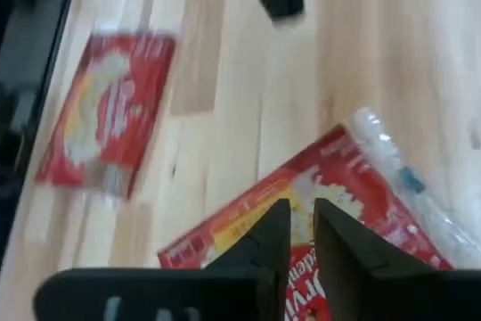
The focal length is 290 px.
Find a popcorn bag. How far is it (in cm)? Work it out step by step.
Position in the image: (92, 159)
Edges: (82, 186), (137, 32)
Apparent size = sqrt((137 - 82)^2 + (186 - 32)^2) = 164 px
Actual size ≈ 15.8 cm
Depth = focal length * actual size / apparent size = 290 * 15.8 / 164 = 27.9 cm
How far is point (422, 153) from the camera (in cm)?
17.3
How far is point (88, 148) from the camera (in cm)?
25.9
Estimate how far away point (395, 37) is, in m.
0.195
